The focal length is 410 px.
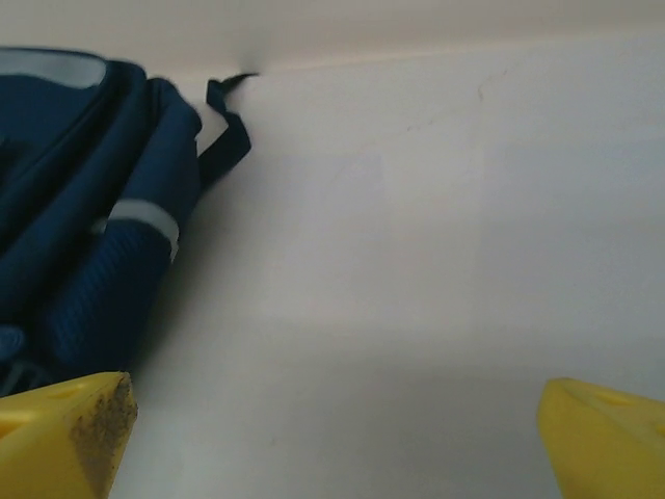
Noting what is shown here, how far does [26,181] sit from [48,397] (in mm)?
173

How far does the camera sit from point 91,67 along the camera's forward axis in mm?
261

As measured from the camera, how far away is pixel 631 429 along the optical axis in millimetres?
68

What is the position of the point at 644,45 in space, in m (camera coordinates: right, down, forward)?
(0.250, -0.163, 0.323)

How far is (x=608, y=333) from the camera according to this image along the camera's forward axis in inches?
6.85

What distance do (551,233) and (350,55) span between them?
0.293 meters

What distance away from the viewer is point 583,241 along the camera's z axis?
0.208 meters

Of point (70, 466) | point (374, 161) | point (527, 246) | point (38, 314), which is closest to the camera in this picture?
point (70, 466)

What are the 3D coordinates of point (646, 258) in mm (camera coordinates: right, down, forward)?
(152, 4, 195)

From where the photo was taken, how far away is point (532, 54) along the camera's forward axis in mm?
348

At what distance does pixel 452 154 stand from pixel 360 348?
15.6 cm

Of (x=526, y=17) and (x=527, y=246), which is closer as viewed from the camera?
(x=527, y=246)

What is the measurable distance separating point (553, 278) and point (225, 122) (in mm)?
290

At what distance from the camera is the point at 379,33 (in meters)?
0.398

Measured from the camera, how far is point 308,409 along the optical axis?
0.177 meters

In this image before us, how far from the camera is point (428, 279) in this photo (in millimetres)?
211

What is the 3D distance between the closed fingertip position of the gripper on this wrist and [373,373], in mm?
93

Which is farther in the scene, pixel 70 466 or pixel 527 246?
pixel 527 246

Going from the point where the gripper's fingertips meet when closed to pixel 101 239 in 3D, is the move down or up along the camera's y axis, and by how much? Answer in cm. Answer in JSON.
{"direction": "up", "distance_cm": 3.8}

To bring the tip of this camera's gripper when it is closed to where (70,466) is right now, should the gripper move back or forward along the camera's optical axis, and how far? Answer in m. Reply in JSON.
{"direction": "back", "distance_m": 0.020}

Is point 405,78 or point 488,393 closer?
point 488,393

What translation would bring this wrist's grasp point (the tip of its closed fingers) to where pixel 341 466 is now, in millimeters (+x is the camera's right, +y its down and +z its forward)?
(3, 51, 65)

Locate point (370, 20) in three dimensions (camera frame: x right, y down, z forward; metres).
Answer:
(0.039, -0.221, 0.392)

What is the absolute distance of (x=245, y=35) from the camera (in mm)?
426

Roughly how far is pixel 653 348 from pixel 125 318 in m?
0.224

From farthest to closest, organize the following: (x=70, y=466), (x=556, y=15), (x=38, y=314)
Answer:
1. (x=556, y=15)
2. (x=38, y=314)
3. (x=70, y=466)

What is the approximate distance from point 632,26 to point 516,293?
0.307 m
